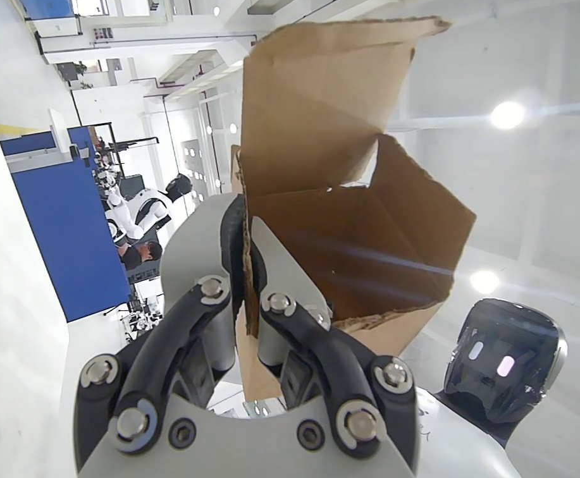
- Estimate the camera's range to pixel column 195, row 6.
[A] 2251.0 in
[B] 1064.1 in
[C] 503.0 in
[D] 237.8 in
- [D]
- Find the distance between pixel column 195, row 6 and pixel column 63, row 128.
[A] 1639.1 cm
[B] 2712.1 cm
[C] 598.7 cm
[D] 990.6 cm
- [C]
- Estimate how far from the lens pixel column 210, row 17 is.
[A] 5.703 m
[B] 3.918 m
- [A]
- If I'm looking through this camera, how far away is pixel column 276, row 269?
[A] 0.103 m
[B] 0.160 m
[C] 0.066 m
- [A]
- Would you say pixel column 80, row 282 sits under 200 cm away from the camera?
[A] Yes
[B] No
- [A]
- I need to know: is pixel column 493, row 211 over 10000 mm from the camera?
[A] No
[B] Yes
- [A]
